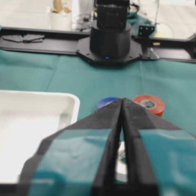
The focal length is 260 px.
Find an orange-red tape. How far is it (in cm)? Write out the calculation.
Pixel: (149, 103)
Opposite edges: (136, 96), (164, 110)
Span in pixels = sqrt((164 - 136)^2 + (110 - 96)^2) = 31 px
True span: about 7.2 cm
Depth = focal length * true span / span in pixels = 260 * 7.2 / 31 = 60.4 cm
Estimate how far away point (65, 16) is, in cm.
242.8
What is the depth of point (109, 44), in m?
0.764
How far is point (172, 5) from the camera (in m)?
3.835
